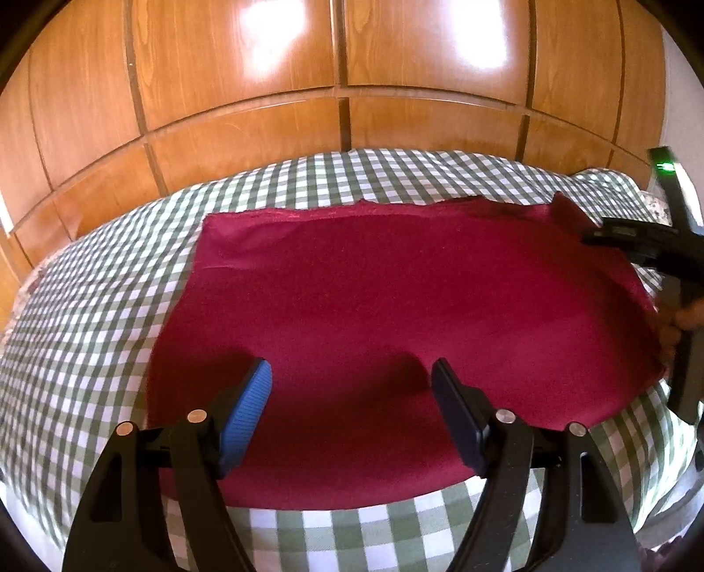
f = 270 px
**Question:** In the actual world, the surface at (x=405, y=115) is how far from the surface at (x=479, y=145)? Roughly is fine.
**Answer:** roughly 0.17 m

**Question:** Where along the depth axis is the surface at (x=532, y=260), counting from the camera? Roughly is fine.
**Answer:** roughly 0.19 m

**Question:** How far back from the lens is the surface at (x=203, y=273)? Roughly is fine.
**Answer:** roughly 0.19 m

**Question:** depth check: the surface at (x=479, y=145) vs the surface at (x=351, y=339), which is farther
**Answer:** the surface at (x=479, y=145)

